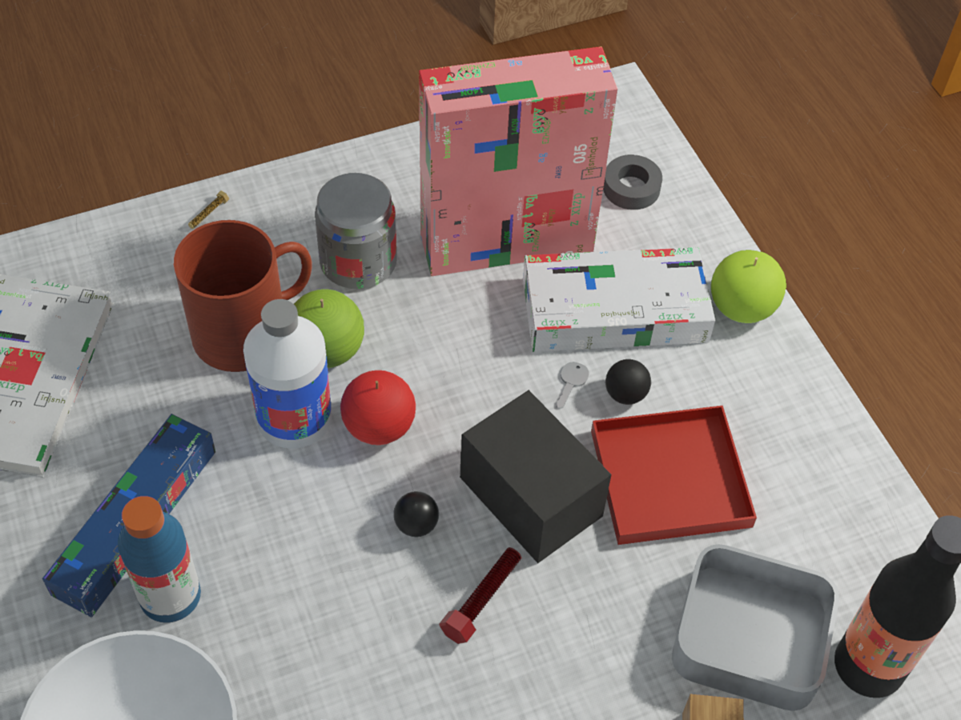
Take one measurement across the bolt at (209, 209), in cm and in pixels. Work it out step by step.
Physical span ≈ 5.2 cm
Edge pixels: (191, 228), (226, 193)
Apparent span = √((226 − 191)² + (228 − 193)²) = 49 px
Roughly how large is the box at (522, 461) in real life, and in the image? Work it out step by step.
Physical span ≈ 13.1 cm
Edge pixels: (484, 419), (584, 530)
Apparent span = √((584 − 484)² + (530 − 419)²) = 149 px
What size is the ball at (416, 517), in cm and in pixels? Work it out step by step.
Physical span ≈ 3.8 cm
Edge pixels: (416, 491), (416, 536)
Apparent span = 536 − 491 = 45 px
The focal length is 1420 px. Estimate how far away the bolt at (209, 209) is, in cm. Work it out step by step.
Distance from the camera = focal length × physical span / apparent span = 1420 × 5.2 / 49 = 150.7 cm
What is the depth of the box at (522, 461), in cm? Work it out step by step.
Distance from the camera = focal length × physical span / apparent span = 1420 × 13.1 / 149 = 124.8 cm
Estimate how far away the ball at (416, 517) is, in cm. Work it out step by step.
Distance from the camera = focal length × physical span / apparent span = 1420 × 3.8 / 45 = 119.9 cm
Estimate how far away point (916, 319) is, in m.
2.426
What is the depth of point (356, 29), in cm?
280.0
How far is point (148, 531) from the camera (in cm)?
108.3
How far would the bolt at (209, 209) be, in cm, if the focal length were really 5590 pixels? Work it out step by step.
Distance from the camera = focal length × physical span / apparent span = 5590 × 5.2 / 49 = 593.2 cm
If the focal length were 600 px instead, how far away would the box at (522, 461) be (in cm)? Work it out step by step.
Distance from the camera = focal length × physical span / apparent span = 600 × 13.1 / 149 = 52.8 cm
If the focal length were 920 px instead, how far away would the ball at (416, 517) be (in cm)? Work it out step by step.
Distance from the camera = focal length × physical span / apparent span = 920 × 3.8 / 45 = 77.7 cm
